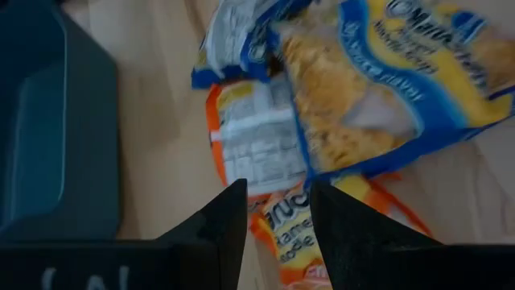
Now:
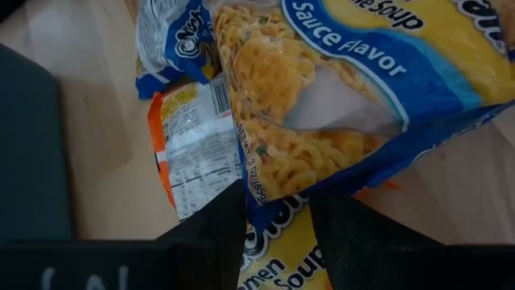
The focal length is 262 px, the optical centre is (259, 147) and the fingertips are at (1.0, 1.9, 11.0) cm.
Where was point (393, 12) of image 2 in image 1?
[417, 60]
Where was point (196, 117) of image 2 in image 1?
[252, 108]
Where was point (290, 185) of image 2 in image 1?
[340, 163]
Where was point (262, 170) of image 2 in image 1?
[321, 151]
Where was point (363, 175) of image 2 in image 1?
[386, 163]
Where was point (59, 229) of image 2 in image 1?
[109, 194]
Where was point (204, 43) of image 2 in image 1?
[269, 53]
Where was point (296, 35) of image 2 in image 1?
[349, 65]
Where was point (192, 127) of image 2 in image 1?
[248, 116]
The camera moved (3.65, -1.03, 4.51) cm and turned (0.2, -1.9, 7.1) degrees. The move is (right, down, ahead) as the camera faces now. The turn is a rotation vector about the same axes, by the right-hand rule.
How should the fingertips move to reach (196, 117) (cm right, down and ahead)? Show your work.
Match in image 1: (252, 108)
Lens distortion: small
Without the rotation = (252, 108) rotated by (-0.2, 1.9, -7.1) degrees = (256, 110)
Shift in x = 256 - 196 = 60 px
Pixels from centre = 256 - 259 = -3 px
Depth = (focal length * move right - pixels from centre * move ahead) / shift = (262 * 3.65 - (-3) * 4.51) / 60 = (956.3 - (-13.53)) / 60 = 969.83 / 60 = 16.2 cm
Right of the camera = (x - centre x) * depth / focal length = (196 - 259) * 16.2 / 262 = -3.9 cm
Down from the camera = (y - centre y) * depth / focal length = (117 - 147) * 16.2 / 262 = -1.9 cm
From the fingertips = (right, down, depth) - fingertips = (-3.9, -1.9, 16.2) - (1.0, 1.9, 11.0) = (-4.9, -3.8, 5.2) cm
Would closing now pinch that exact spot? no
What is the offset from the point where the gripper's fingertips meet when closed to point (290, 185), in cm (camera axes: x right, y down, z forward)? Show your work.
Match in image 1: (340, 163)
Lens distortion: small
Without the rotation = (340, 163) rotated by (-0.2, 1.9, -7.1) degrees = (351, 153)
Shift in x = 351 - 290 = 61 px
Pixels from centre = 351 - 259 = 92 px
Depth = (focal length * move right - pixels from centre * move ahead) / shift = (262 * 3.65 - 92 * 4.51) / 61 = (956.3 - 414.92) / 61 = 541.38 / 61 = 8.9 cm
Right of the camera = (x - centre x) * depth / focal length = (290 - 259) * 8.9 / 262 = 1.1 cm
Down from the camera = (y - centre y) * depth / focal length = (185 - 147) * 8.9 / 262 = 1.3 cm
From the fingertips = (right, down, depth) - fingertips = (1.1, 1.3, 8.9) - (1.0, 1.9, 11.0) = (0.1, -0.6, -2.1) cm
Would closing now pinch that exact spot? maybe
